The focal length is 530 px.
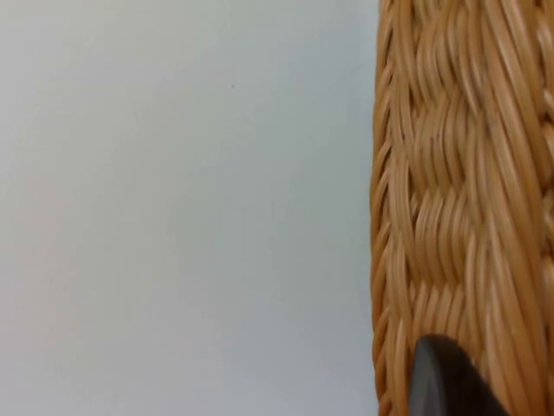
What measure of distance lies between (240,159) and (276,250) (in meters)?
0.061

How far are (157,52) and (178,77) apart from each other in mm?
18

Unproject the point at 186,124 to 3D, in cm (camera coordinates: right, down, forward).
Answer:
(-5.5, -5.5, 31.4)

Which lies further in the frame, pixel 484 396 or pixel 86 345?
pixel 86 345

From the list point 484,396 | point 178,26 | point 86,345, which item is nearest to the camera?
point 484,396

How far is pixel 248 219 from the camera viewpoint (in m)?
0.322

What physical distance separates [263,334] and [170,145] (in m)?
0.123

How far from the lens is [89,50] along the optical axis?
0.972ft

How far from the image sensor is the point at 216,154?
1.049 ft

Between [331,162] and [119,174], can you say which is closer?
[119,174]

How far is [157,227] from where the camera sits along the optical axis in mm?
296

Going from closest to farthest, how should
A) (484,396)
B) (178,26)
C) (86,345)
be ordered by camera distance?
1. (484,396)
2. (86,345)
3. (178,26)

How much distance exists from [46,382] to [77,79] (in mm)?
158

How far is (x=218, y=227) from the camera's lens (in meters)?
0.312

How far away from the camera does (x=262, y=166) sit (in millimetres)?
332

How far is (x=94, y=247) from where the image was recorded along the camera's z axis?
0.920 feet

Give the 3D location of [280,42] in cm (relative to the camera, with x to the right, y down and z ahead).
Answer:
(0.0, -11.6, 35.3)

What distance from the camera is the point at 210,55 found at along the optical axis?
1.079ft

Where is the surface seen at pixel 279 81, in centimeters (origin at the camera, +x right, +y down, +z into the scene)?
(-0.1, -8.9, 34.8)

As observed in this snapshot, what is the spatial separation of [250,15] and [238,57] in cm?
3.2

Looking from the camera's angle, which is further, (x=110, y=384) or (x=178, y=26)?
(x=178, y=26)

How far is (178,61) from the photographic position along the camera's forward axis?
0.319 m

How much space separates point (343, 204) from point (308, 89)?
8.0 cm
